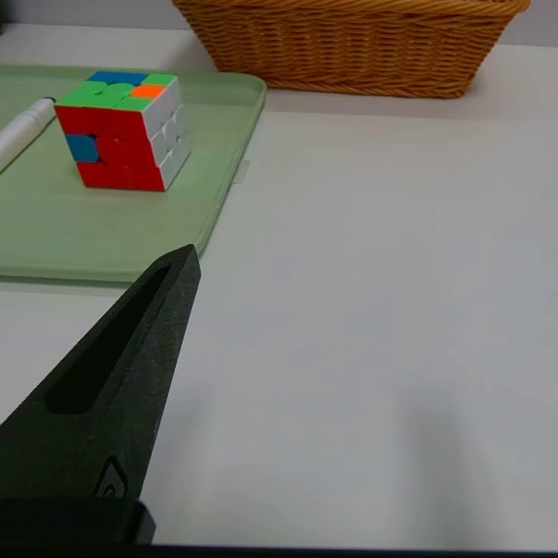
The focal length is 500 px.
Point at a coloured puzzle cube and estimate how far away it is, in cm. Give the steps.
Location: (122, 115)
Edges: (61, 127), (187, 134)
Apparent size = √((187 - 61)² + (134 - 127)²) = 126 px
Real size ≈ 7.6 cm
Depth = focal length × real size / apparent size = 500 × 7.6 / 126 = 30.2 cm
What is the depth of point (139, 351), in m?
0.084
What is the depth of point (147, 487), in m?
0.185
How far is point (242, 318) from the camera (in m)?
0.247
